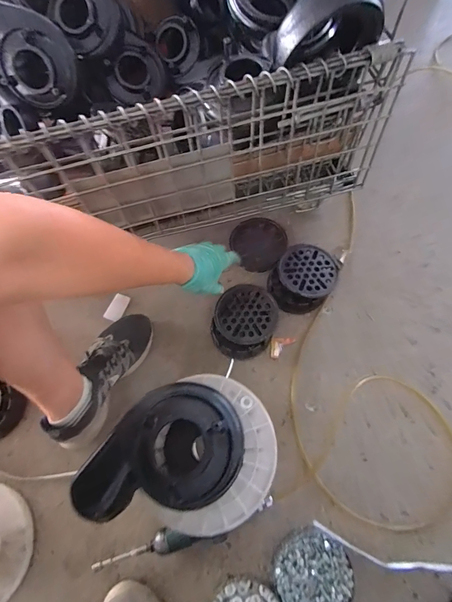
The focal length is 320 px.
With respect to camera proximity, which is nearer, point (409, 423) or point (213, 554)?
point (213, 554)

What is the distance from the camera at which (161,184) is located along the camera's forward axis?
521 mm

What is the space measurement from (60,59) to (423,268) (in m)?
0.89

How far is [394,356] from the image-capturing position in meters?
0.67

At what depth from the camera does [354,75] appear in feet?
1.53

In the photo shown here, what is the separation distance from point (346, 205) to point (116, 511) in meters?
0.76

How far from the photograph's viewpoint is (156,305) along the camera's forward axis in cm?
77.7

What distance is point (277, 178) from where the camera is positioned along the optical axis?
0.68 metres

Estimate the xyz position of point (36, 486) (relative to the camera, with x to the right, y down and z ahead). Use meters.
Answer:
(-0.363, 0.356, 0.620)

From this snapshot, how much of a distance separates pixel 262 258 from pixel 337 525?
0.55 metres

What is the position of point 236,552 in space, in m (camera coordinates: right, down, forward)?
(0.018, 0.439, 0.564)

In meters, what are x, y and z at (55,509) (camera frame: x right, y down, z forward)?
(-0.322, 0.395, 0.613)

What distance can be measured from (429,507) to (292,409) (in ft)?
0.93

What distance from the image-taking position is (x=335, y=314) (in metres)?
0.71

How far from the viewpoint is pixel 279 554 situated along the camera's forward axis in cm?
55.2

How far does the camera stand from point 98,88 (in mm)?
687

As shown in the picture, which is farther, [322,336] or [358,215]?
[358,215]

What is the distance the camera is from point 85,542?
0.59 meters

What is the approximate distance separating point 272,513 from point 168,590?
218 millimetres

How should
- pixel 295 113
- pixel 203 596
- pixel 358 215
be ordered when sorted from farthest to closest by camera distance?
pixel 358 215, pixel 203 596, pixel 295 113

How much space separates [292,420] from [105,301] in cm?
50.1

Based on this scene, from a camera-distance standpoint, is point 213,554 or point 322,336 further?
point 322,336

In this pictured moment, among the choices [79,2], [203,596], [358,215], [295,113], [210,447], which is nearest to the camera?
[210,447]
